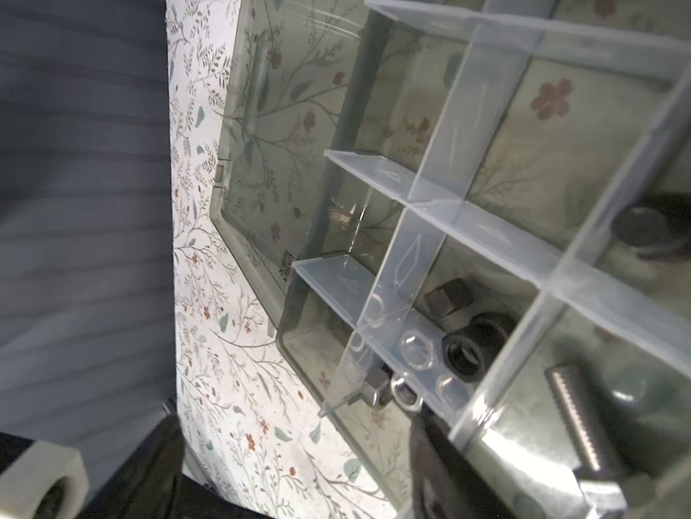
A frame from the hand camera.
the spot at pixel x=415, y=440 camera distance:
4 in.
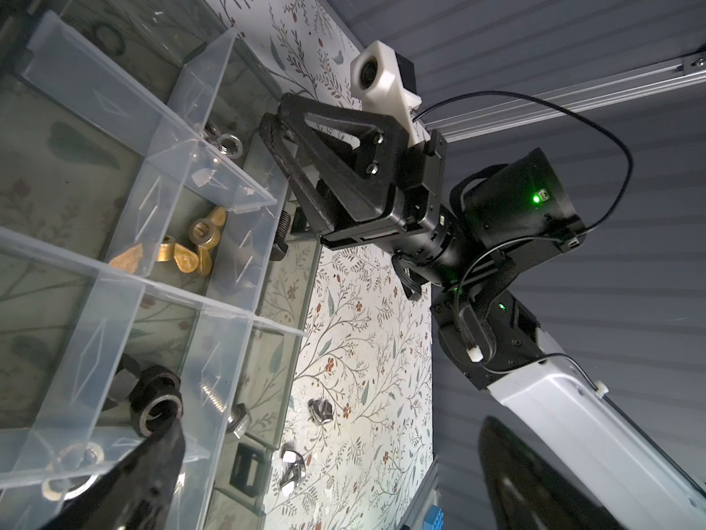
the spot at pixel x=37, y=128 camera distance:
5 in.
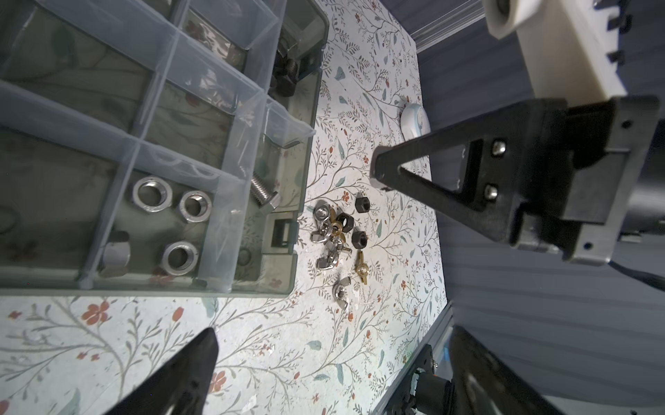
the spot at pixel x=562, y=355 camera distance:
22 in.
